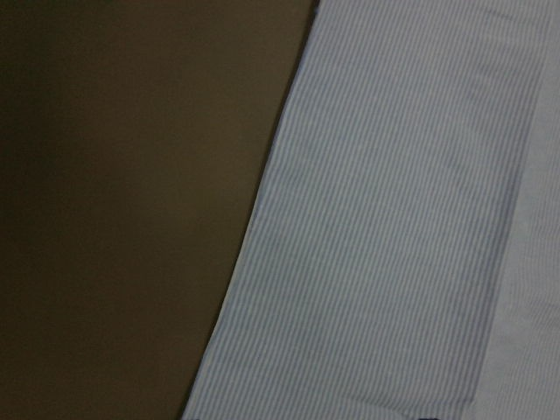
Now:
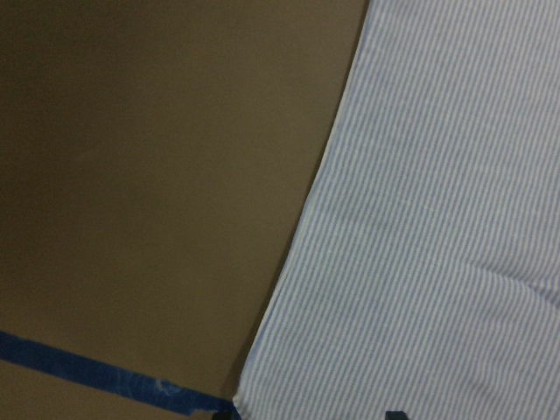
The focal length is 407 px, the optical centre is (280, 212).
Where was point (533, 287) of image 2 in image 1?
[404, 415]
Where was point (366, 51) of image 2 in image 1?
[264, 216]
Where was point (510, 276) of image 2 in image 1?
[386, 407]
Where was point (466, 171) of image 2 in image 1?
[350, 317]
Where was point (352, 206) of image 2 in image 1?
[249, 355]
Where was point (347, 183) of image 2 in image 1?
[246, 334]
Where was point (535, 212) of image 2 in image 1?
[407, 351]
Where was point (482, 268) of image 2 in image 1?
[362, 401]
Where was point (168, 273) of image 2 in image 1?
out of view
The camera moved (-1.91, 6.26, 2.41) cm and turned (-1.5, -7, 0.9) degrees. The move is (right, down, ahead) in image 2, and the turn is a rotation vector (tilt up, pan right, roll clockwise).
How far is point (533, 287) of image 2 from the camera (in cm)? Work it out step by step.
Match in image 1: (404, 415)
Lens distortion: small
Without the rotation = (404, 415) rotated by (1.5, 7, -0.9) degrees = (462, 409)
Disparity in y = 409 - 287 = 122 px
Pixels from centre = 409 - 212 = 197 px
Depth = (focal length * move down - pixels from centre * move ahead) / disparity = (407 * 6.26 - 197 * 2.41) / 122 = (2547.82 - 474.77) / 122 = 2073.05 / 122 = 17.0 cm
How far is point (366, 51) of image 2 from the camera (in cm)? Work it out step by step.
Match in image 1: (264, 216)
Lens distortion: small
Without the rotation = (264, 216) rotated by (1.5, 7, -0.9) degrees = (314, 205)
Disparity in y = 205 - 51 = 154 px
Pixels from centre = 205 - 212 = -7 px
Depth = (focal length * move down - pixels from centre * move ahead) / disparity = (407 * 6.26 - (-7) * 2.41) / 154 = (2547.82 - (-16.87)) / 154 = 2564.69 / 154 = 16.7 cm
